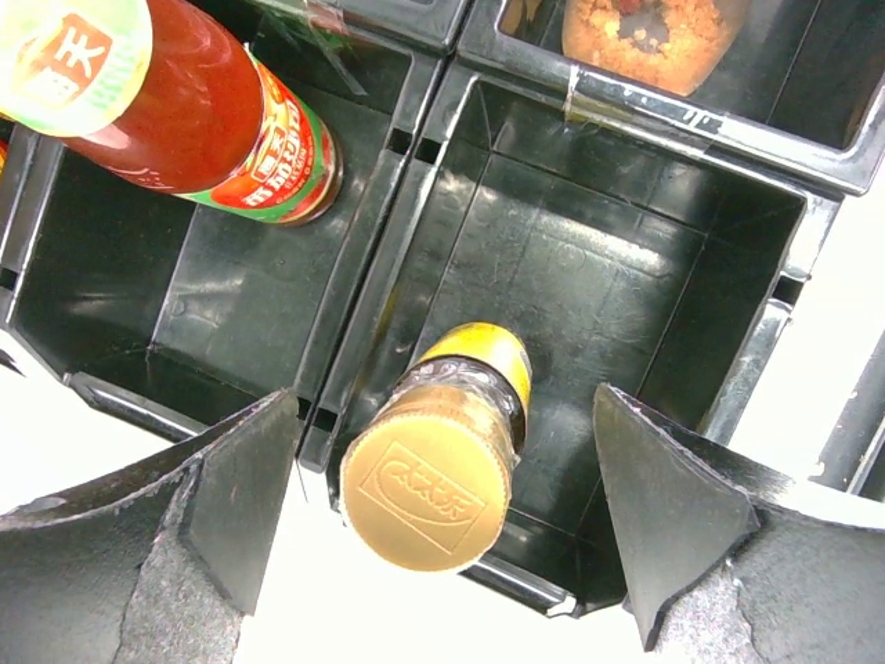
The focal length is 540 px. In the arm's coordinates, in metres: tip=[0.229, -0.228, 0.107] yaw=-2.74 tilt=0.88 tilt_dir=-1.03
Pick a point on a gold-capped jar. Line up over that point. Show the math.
Gold-capped jar: at (429, 471)
Going straight down, the gripper lands at: (444, 401)
Error right in the picture ≈ 0.008 m (measured in the arm's xy plane; from this camera angle, the point appears left of the landing spot)
Error up in the picture ≈ -0.004 m
Picture right, in the arm's axes = (cos(yaw), sin(yaw)) = (cos(-2.74), sin(-2.74)) = (-0.920, -0.391)
Picture up, in the arm's axes = (-sin(yaw), cos(yaw)) = (0.391, -0.920)
Move = error right × picture right + error up × picture up = 0.008 × (-0.920, -0.391) + (-0.004) × (0.391, -0.920) = (-0.009, 0.001) m
Target = tip + move = (0.229, -0.228) + (-0.009, 0.001) = (0.220, -0.227) m
Distance to move = √((-0.009)² + 0.001²) = 0.009 m
Already lined up (within 0.02 m)? 0.009 < 0.02, so yes
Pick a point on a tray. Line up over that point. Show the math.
Tray: at (646, 269)
Going straight down, the gripper lands at: (444, 401)
Error right in the picture ≈ 0.071 m
Error up in the picture ≈ 0.044 m
Picture right, in the arm's axes = (cos(yaw), sin(yaw)) = (cos(-2.74), sin(-2.74)) = (-0.920, -0.391)
Picture up, in the arm's axes = (-sin(yaw), cos(yaw)) = (0.391, -0.920)
Move = error right × picture right + error up × picture up = 0.071 × (-0.920, -0.391) + 0.044 × (0.391, -0.920) = (-0.048, -0.068) m
Target = tip + move = (0.229, -0.228) + (-0.048, -0.068) = (0.181, -0.296) m
Distance to move = √((-0.048)² + (-0.068)²) = 0.083 m
Already lined up (within 0.02 m)? 0.083 ≥ 0.02, so no
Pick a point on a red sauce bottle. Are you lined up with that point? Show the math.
Red sauce bottle: at (143, 83)
Going straight down, the gripper lands at: (444, 401)
Error right in the picture ≈ -0.062 m
Error up in the picture ≈ 0.076 m
Picture right, in the arm's axes = (cos(yaw), sin(yaw)) = (cos(-2.74), sin(-2.74)) = (-0.920, -0.391)
Picture up, in the arm's axes = (-sin(yaw), cos(yaw)) = (0.391, -0.920)
Move = error right × picture right + error up × picture up = -0.062 × (-0.920, -0.391) + 0.076 × (0.391, -0.920) = (0.087, -0.046) m
Target = tip + move = (0.229, -0.228) + (0.087, -0.046) = (0.316, -0.274) m
Distance to move = √(0.087² + (-0.046)²) = 0.098 m
Lined up (within 0.02 m)? 0.098 ≥ 0.02, so no
